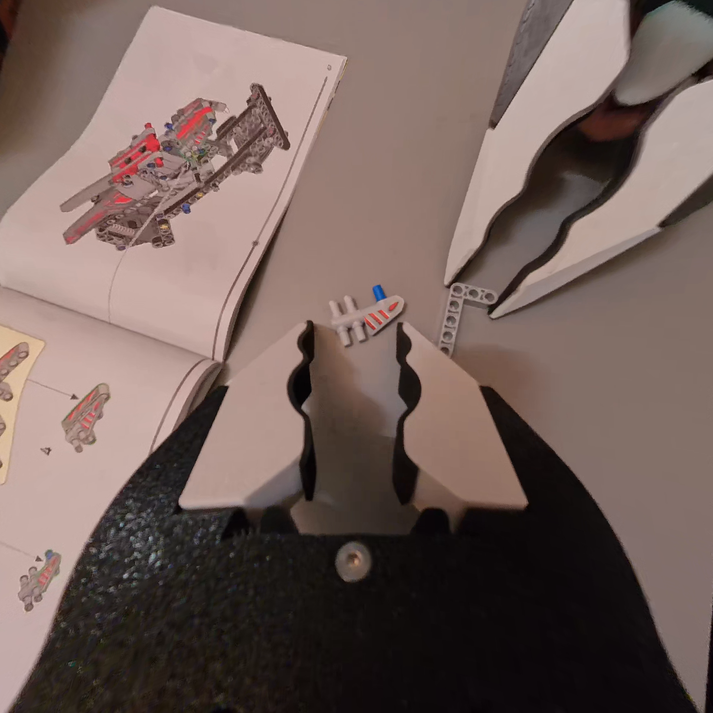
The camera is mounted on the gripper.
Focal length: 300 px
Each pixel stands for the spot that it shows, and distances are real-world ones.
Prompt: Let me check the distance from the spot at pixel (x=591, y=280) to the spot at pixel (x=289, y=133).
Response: ~0.185 metres

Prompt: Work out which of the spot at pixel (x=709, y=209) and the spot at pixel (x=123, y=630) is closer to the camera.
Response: The spot at pixel (x=123, y=630)

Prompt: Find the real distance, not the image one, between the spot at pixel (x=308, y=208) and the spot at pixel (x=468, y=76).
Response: ~0.125 metres

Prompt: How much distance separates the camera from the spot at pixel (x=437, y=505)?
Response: ~0.067 metres

